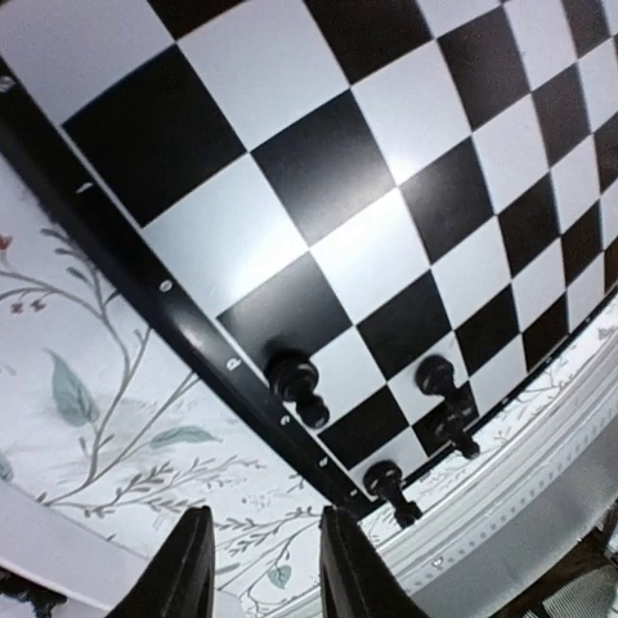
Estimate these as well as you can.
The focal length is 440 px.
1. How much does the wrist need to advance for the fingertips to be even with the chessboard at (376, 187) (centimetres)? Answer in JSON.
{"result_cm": 5.6}
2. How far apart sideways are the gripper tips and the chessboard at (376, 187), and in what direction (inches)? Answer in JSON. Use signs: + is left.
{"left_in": -1.2}
